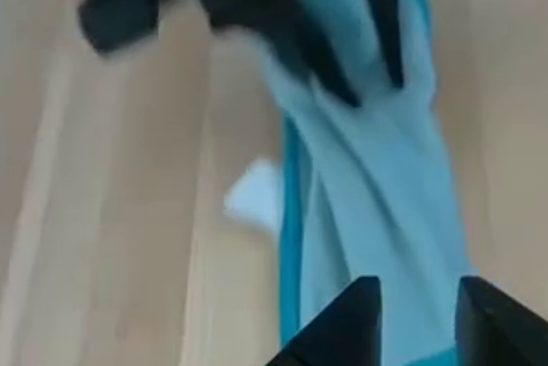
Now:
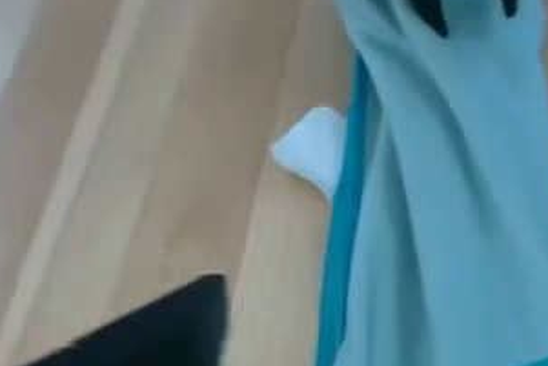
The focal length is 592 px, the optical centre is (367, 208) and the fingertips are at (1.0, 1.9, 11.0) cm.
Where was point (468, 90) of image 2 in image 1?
[378, 147]
